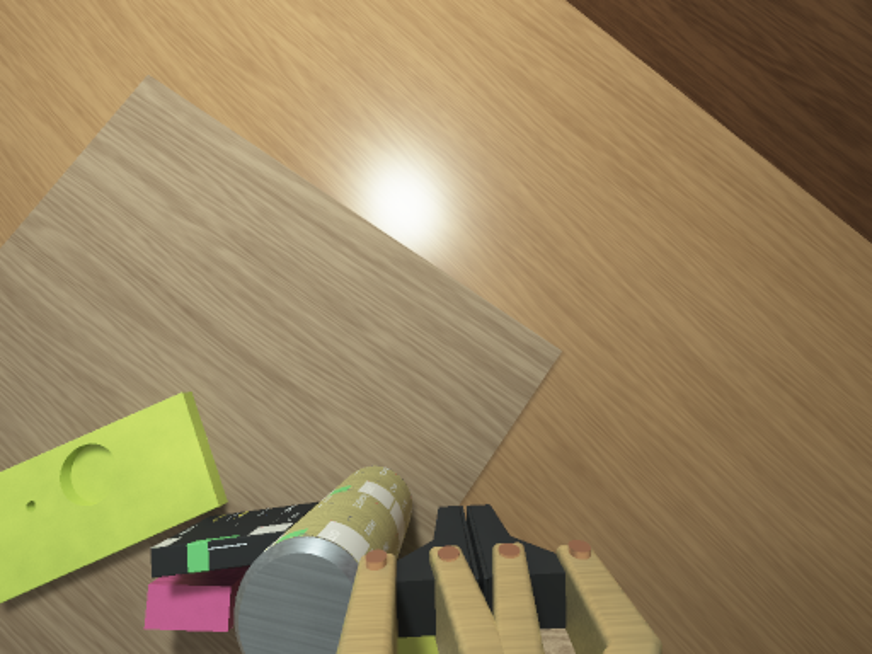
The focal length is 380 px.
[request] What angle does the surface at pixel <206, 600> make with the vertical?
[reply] Approx. 90°
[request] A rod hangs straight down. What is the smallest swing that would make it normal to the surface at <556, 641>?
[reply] Approx. 90°
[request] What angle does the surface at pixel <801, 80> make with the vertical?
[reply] Approx. 0°
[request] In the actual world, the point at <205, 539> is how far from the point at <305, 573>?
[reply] Approx. 13cm
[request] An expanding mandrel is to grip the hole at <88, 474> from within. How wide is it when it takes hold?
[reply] Approx. 4cm
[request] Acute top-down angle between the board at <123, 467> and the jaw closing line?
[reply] Approx. 22°
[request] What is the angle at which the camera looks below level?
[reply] Approx. 81°
